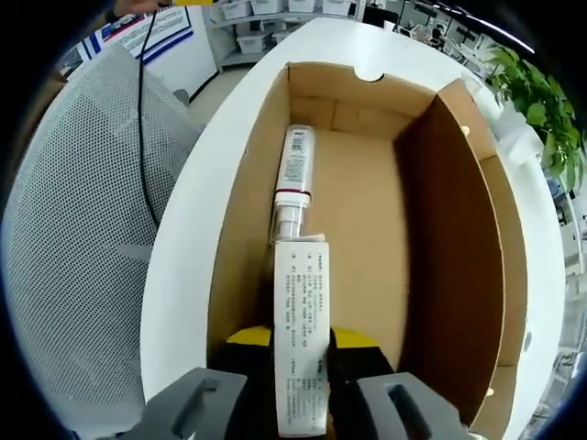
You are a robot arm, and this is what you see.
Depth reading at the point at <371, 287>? 6 in
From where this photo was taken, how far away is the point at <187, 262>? 6 in
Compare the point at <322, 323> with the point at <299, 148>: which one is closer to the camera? the point at <322, 323>
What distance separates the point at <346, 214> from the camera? 7 in
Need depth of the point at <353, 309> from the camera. 6 in
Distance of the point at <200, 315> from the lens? 6 in
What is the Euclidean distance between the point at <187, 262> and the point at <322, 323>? 5 in
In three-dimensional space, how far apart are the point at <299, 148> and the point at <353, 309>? 6 in
